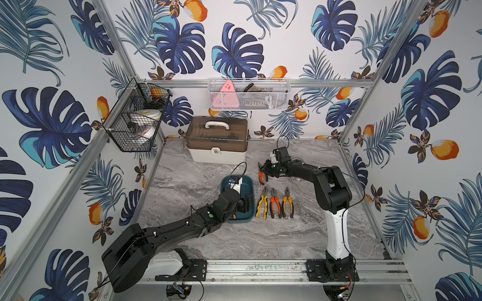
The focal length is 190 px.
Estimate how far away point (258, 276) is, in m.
0.751
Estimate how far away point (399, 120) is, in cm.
80.7
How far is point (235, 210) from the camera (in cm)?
71.0
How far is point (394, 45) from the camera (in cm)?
80.7
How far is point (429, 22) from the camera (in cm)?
68.8
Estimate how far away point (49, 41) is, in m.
0.538
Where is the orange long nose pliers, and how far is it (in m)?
(272, 199), 0.959 m
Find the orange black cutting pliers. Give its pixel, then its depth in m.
(287, 196), 0.962 m
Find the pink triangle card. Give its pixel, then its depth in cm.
(226, 98), 88.5 cm
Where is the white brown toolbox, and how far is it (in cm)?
(211, 140), 95.2 cm
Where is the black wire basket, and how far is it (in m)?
(134, 122), 0.824 m
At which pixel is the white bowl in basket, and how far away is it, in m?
(140, 121), 0.818 m
